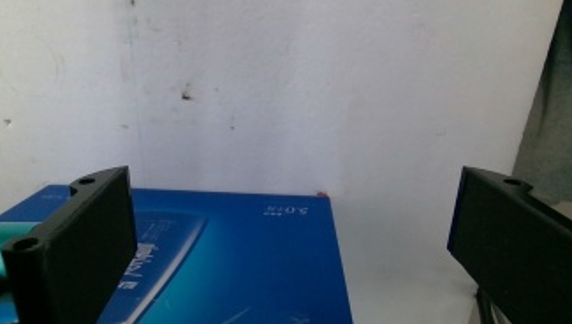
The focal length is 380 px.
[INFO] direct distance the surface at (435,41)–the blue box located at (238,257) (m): 0.204
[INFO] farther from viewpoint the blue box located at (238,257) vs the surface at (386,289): surface at (386,289)
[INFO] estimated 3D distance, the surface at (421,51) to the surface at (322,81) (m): 0.072
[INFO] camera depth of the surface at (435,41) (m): 0.282
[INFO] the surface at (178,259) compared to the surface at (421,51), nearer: surface at (178,259)
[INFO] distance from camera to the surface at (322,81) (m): 0.293
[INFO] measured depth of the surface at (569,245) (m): 0.072
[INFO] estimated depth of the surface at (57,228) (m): 0.067
